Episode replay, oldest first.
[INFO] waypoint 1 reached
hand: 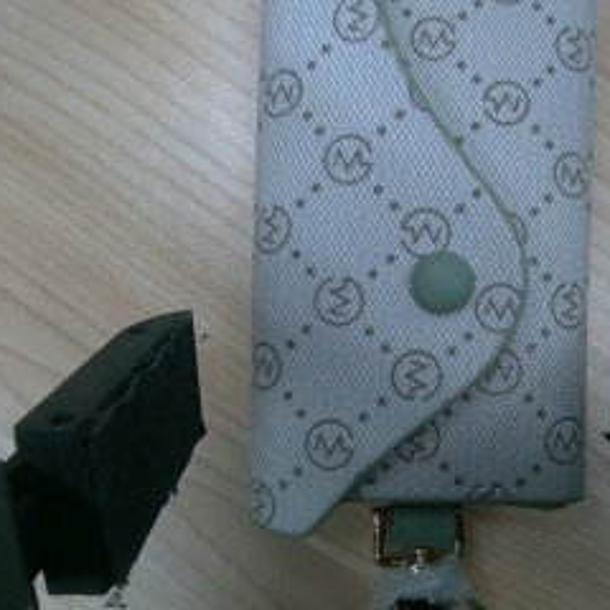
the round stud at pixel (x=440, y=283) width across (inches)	0.4
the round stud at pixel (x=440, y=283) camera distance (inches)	3.6
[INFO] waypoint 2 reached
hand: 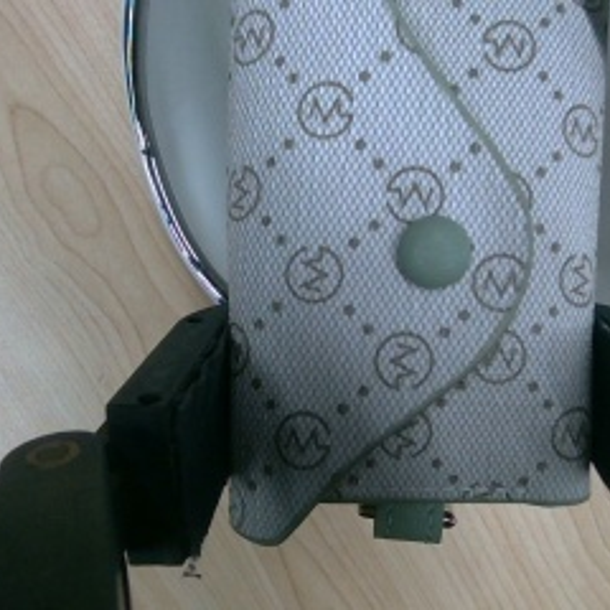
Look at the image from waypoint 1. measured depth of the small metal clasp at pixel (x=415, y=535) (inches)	4.3
